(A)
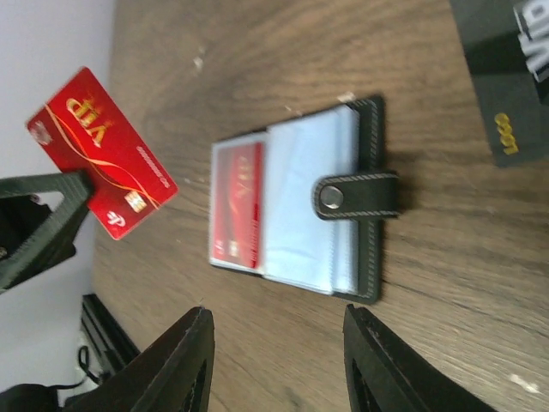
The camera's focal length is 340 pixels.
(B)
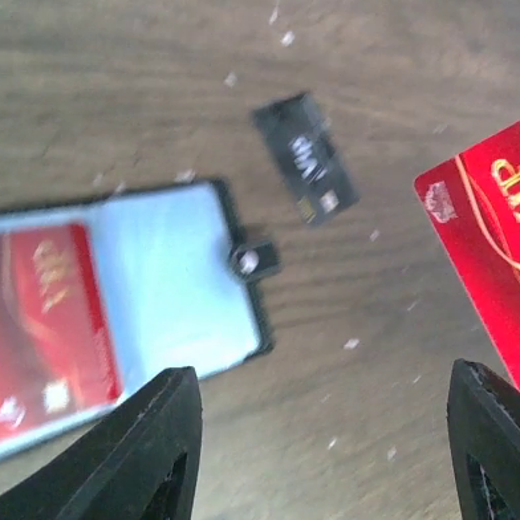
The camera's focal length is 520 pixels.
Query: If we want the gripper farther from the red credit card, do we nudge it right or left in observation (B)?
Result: left
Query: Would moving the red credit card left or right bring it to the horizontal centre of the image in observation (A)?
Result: right
